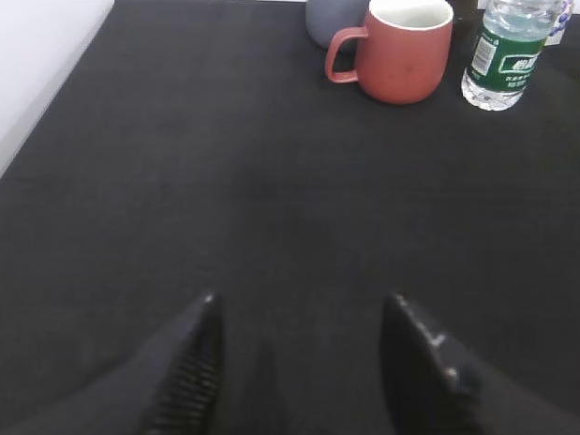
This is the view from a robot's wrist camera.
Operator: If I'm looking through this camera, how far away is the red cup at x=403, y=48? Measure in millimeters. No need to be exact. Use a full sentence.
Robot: The scene depth at the red cup at x=403, y=48 is 407 mm.
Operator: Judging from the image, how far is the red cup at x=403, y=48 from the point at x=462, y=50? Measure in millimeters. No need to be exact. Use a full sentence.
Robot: The distance separating the red cup at x=403, y=48 and the point at x=462, y=50 is roughly 157 mm.
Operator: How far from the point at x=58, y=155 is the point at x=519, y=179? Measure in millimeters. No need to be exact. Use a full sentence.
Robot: distance from the point at x=519, y=179 to the point at x=58, y=155 is roughly 400 mm
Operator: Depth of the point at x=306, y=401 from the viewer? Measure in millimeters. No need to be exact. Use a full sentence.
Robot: The depth of the point at x=306, y=401 is 278 mm.
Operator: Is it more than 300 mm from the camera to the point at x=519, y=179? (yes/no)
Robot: Yes.
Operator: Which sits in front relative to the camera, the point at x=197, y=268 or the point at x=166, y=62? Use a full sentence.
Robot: Depth-wise, of the point at x=197, y=268 and the point at x=166, y=62, the nearer is the point at x=197, y=268.
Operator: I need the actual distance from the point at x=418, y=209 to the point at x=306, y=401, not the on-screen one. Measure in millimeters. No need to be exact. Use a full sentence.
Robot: In the real scene, the point at x=418, y=209 and the point at x=306, y=401 are separated by 175 mm, point to point.
